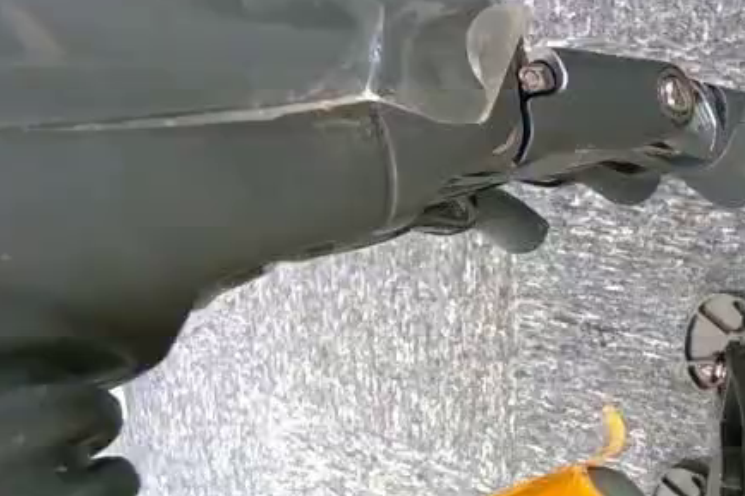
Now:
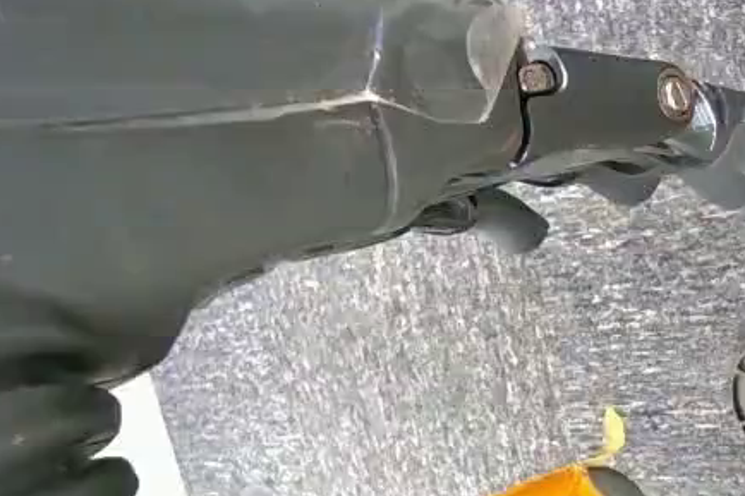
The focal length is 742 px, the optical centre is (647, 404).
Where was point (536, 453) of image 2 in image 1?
[479, 337]
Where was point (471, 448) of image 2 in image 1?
[414, 315]
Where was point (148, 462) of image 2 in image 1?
hidden
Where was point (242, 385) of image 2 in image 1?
hidden
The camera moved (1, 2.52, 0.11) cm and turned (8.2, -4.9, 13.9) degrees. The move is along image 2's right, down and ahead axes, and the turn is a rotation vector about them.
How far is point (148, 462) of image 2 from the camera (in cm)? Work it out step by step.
Same point in image 1: hidden, so can't triangulate
Estimated depth ≈ 122.4 cm
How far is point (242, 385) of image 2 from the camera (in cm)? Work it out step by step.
Same point in image 1: hidden, so can't triangulate
Estimated depth ≈ 103.3 cm
